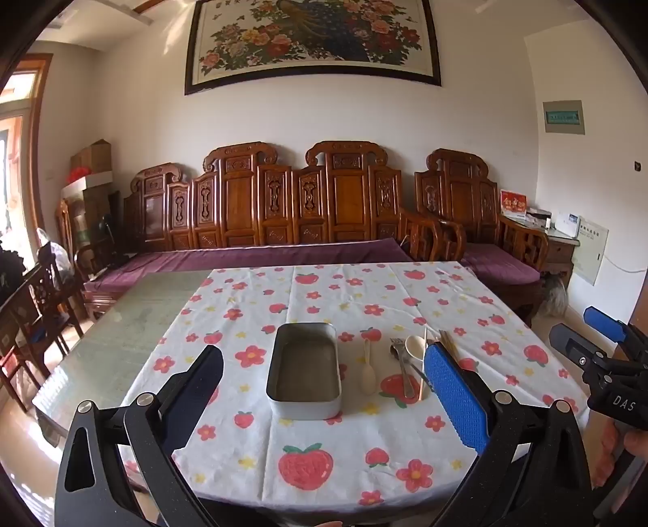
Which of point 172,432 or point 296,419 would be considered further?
point 296,419

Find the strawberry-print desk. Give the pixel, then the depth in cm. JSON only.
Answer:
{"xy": [324, 478], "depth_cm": 26.9}

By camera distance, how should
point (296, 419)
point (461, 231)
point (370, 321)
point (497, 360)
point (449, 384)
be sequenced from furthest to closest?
point (461, 231), point (370, 321), point (497, 360), point (296, 419), point (449, 384)

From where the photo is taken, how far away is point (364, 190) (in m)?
1.500

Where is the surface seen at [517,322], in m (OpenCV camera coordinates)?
(0.568, 0.135, 0.559)

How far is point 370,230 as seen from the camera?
1.553 meters

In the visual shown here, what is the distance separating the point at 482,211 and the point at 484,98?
0.939 metres

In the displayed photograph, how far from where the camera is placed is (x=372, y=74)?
1.229 metres

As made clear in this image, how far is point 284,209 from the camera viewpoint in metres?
1.524

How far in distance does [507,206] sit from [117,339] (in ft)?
7.719

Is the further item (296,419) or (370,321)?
(370,321)

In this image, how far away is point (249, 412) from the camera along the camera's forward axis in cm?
37.6

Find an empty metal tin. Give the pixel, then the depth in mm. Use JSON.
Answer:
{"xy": [304, 371], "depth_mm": 472}

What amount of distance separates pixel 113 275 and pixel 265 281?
1190 millimetres

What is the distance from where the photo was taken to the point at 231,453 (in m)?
0.298

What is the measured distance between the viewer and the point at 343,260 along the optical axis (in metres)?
1.261

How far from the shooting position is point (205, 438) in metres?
0.315

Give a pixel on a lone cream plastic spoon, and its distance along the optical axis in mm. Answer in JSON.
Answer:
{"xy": [368, 374], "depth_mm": 459}

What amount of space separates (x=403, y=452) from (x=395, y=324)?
34.6cm

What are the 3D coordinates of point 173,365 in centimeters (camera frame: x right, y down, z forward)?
(-34.0, 20.3, 46.2)
